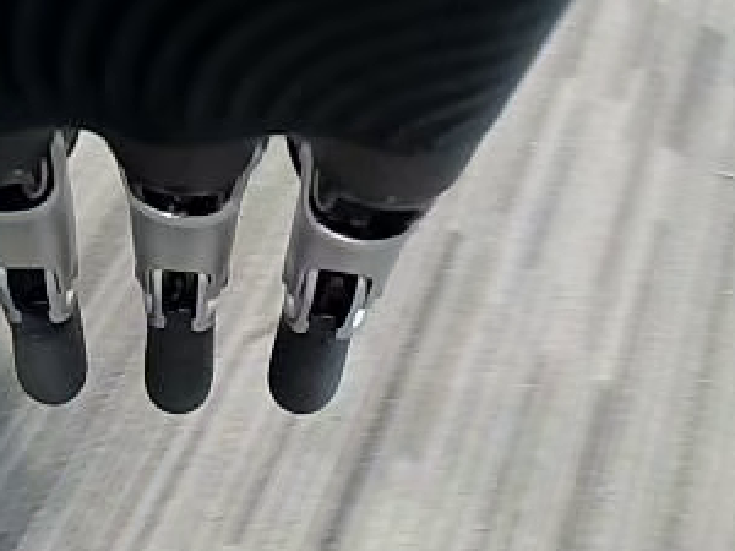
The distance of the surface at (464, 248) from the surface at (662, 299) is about 20.4cm.
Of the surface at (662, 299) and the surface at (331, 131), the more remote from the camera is the surface at (662, 299).
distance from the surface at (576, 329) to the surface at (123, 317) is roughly 42.1cm
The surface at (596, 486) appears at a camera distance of 68.6cm.
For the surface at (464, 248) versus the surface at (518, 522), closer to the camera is the surface at (518, 522).
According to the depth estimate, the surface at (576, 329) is 77.2cm from the camera.
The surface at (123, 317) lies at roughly 62.0cm from the camera.
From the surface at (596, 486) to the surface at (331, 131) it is 67.6cm.
